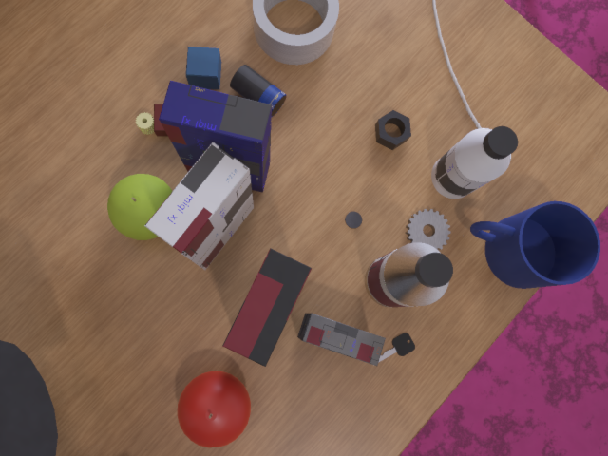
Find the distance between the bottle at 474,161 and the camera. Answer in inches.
Looking through the camera, the bottle at 474,161 is about 21 inches away.
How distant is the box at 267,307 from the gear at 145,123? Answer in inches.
The estimated distance from the box at 267,307 to the gear at 145,123 is 12 inches.
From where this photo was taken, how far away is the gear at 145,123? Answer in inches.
The distance from the camera to the gear at 145,123 is 24 inches.
